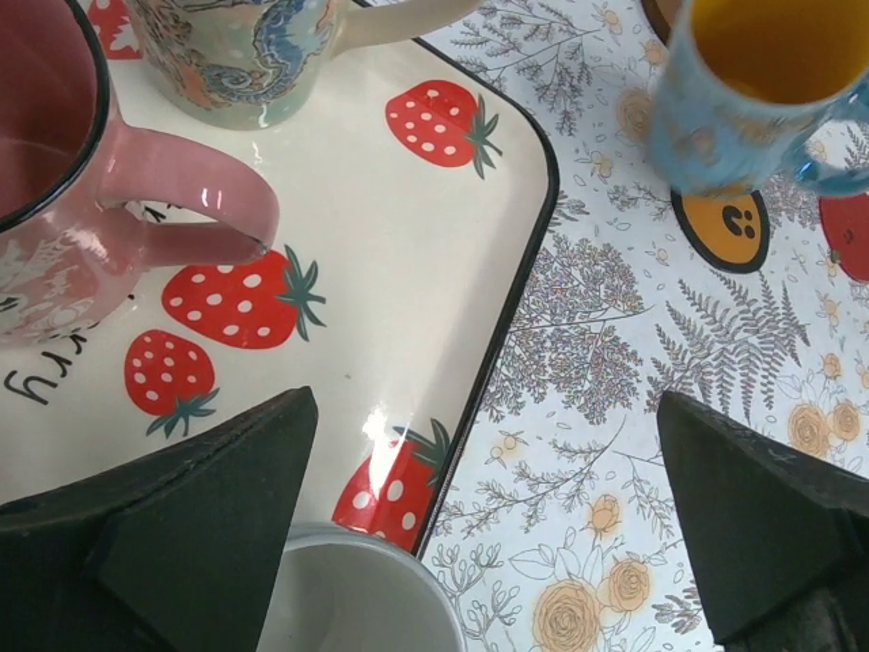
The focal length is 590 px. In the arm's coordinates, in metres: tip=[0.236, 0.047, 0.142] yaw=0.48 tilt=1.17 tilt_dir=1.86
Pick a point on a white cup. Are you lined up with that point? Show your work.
White cup: at (360, 601)
Going straight down, the gripper lands at: (371, 439)
Error right in the picture ≈ -0.011 m
Error up in the picture ≈ -0.060 m
Picture right, in the arm's axes = (cos(yaw), sin(yaw)) = (cos(0.48), sin(0.48)) = (0.887, 0.462)
Picture up, in the arm's axes = (-sin(yaw), cos(yaw)) = (-0.462, 0.887)
Move = error right · picture right + error up · picture up = -0.011 · (0.887, 0.462) + (-0.060) · (-0.462, 0.887) = (0.018, -0.058) m
Target = tip + move = (0.236, 0.047) + (0.018, -0.058) = (0.254, -0.011) m
Length of the move = √(0.018² + (-0.058)²) = 0.061 m
Lined up (within 0.02 m)? 0.061 ≥ 0.02, so no
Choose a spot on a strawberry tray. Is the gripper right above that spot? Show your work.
Strawberry tray: at (408, 243)
Going straight down, the gripper lands at: (371, 439)
Error right in the picture ≈ 0.012 m
Error up in the picture ≈ 0.096 m
Picture right, in the arm's axes = (cos(yaw), sin(yaw)) = (cos(0.48), sin(0.48)) = (0.887, 0.462)
Picture up, in the arm's axes = (-sin(yaw), cos(yaw)) = (-0.462, 0.887)
Move = error right · picture right + error up · picture up = 0.012 · (0.887, 0.462) + 0.096 · (-0.462, 0.887) = (-0.034, 0.091) m
Target = tip + move = (0.236, 0.047) + (-0.034, 0.091) = (0.202, 0.138) m
Length of the move = √((-0.034)² + 0.091²) = 0.097 m
Lined up (within 0.02 m)? 0.097 ≥ 0.02, so no
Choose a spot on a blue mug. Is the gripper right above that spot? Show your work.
Blue mug: at (771, 61)
Going straight down, the gripper lands at: (371, 439)
Error right in the picture ≈ 0.181 m
Error up in the picture ≈ 0.196 m
Picture right, in the arm's axes = (cos(yaw), sin(yaw)) = (cos(0.48), sin(0.48)) = (0.887, 0.462)
Picture up, in the arm's axes = (-sin(yaw), cos(yaw)) = (-0.462, 0.887)
Move = error right · picture right + error up · picture up = 0.181 · (0.887, 0.462) + 0.196 · (-0.462, 0.887) = (0.070, 0.257) m
Target = tip + move = (0.236, 0.047) + (0.070, 0.257) = (0.306, 0.304) m
Length of the move = √(0.070² + 0.257²) = 0.266 m
Lined up (within 0.02 m)? 0.266 ≥ 0.02, so no
